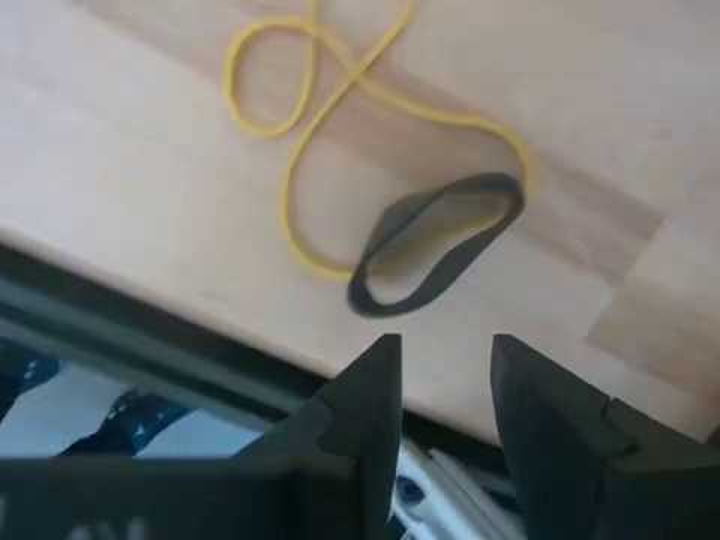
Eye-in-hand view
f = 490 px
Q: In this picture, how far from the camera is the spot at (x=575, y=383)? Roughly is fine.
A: 7 cm.
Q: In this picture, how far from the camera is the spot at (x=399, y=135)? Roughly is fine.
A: 13 cm.
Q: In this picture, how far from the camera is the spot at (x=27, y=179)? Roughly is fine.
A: 14 cm.
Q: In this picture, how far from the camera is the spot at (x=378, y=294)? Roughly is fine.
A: 15 cm.
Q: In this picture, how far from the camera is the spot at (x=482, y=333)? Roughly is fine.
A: 15 cm.
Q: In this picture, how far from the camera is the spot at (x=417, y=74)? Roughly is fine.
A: 12 cm.
